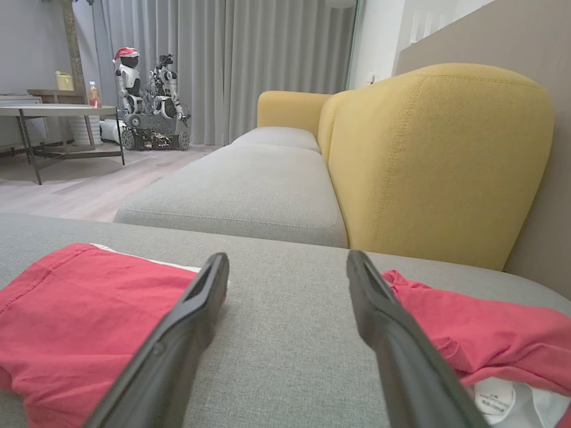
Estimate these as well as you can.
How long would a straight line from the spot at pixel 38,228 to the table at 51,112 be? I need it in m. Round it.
about 1.85m
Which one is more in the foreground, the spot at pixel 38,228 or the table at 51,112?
the spot at pixel 38,228
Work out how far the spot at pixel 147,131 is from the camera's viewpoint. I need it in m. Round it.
about 3.19m
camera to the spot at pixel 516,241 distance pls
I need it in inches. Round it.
about 24in
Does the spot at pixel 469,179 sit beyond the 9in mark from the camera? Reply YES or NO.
YES
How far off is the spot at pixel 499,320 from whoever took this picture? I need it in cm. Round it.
about 24cm
